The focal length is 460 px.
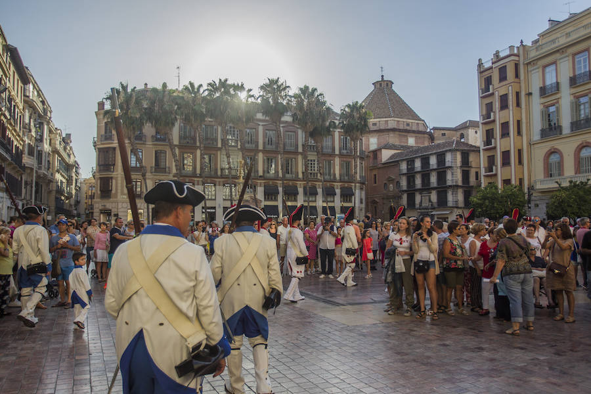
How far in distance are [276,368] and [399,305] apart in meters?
4.03

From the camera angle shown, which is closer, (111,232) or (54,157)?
(111,232)

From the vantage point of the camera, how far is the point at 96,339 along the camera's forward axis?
6945 mm

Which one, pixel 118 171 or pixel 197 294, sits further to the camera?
pixel 118 171

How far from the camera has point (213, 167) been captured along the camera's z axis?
53.8m

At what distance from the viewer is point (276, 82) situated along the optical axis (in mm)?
43156

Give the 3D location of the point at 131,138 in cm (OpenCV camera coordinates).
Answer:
(-1406, -497, 3944)

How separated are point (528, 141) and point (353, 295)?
36.4 meters

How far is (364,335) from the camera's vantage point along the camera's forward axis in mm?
7062

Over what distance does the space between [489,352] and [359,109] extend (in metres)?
42.8

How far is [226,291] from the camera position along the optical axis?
450 cm

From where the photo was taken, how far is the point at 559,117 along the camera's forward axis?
37500 millimetres

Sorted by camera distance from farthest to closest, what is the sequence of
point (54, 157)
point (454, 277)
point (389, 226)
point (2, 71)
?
1. point (54, 157)
2. point (2, 71)
3. point (389, 226)
4. point (454, 277)

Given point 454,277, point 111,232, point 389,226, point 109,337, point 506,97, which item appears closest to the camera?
point 109,337

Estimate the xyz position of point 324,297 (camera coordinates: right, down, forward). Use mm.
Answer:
(675, 2329, 10664)

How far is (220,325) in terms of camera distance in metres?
2.85

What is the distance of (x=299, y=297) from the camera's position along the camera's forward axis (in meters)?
10.2

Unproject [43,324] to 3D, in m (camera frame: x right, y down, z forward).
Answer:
(-4.37, 2.20, 7.98)

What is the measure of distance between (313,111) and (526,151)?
19.6 meters

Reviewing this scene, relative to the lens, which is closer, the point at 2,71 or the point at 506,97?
the point at 2,71

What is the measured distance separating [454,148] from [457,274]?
49618 mm

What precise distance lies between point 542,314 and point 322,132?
1465 inches

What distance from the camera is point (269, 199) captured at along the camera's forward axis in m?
55.2
